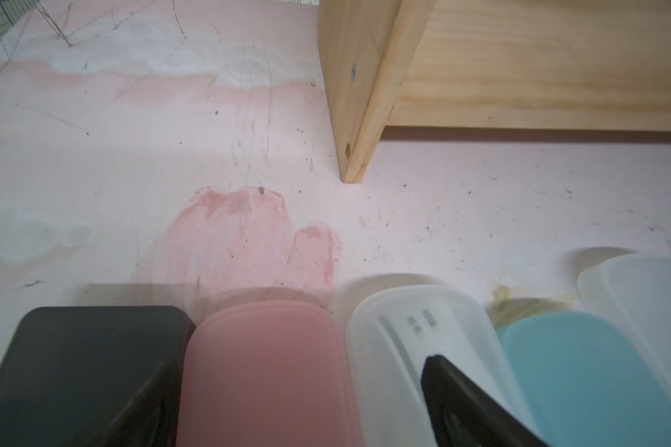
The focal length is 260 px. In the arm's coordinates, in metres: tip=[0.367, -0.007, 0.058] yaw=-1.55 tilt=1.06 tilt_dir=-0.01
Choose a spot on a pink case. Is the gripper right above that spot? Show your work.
Pink case: pixel (264, 379)
Where the gripper would land: (298, 377)
Offset right in the picture ≈ -0.015 m
Offset up in the picture ≈ -0.002 m
Picture right, in the arm's axes = (cos(yaw), sin(yaw)) = (cos(-1.55), sin(-1.55)) = (0.021, -1.000)
Picture up, in the arm's axes = (-sin(yaw), cos(yaw)) = (1.000, 0.021)
Move = offset right × picture right + offset up × picture up = -0.015 × (0.021, -1.000) + (-0.002) × (1.000, 0.021) = (-0.002, 0.015) m
Target = tip + move = (0.367, -0.007) + (-0.002, 0.015) = (0.365, 0.008) m
Distance to move = √((-0.002)² + 0.015²) = 0.015 m
Lined up (within 0.02 m)? 0.015 < 0.02, so yes
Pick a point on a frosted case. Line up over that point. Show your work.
Frosted case: pixel (409, 351)
Where the gripper would land: (298, 377)
Offset right in the picture ≈ 0.054 m
Offset up in the picture ≈ 0.010 m
Picture right, in the arm's axes = (cos(yaw), sin(yaw)) = (cos(-1.55), sin(-1.55)) = (0.021, -1.000)
Picture up, in the arm's axes = (-sin(yaw), cos(yaw)) = (1.000, 0.021)
Move = offset right × picture right + offset up × picture up = 0.054 × (0.021, -1.000) + 0.010 × (1.000, 0.021) = (0.011, -0.054) m
Target = tip + move = (0.367, -0.007) + (0.011, -0.054) = (0.378, -0.061) m
Distance to move = √(0.011² + (-0.054)²) = 0.055 m
Lined up before moving (within 0.02 m)? 0.055 ≥ 0.02, so no
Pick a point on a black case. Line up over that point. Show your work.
Black case: pixel (76, 379)
Where the gripper would land: (298, 377)
Offset right in the picture ≈ -0.089 m
Offset up in the picture ≈ -0.002 m
Picture right, in the arm's axes = (cos(yaw), sin(yaw)) = (cos(-1.55), sin(-1.55)) = (0.021, -1.000)
Picture up, in the arm's axes = (-sin(yaw), cos(yaw)) = (1.000, 0.021)
Move = offset right × picture right + offset up × picture up = -0.089 × (0.021, -1.000) + (-0.002) × (1.000, 0.021) = (-0.004, 0.089) m
Target = tip + move = (0.367, -0.007) + (-0.004, 0.089) = (0.363, 0.082) m
Distance to move = √((-0.004)² + 0.089²) = 0.089 m
Lined up before moving (within 0.02 m)? 0.089 ≥ 0.02, so no
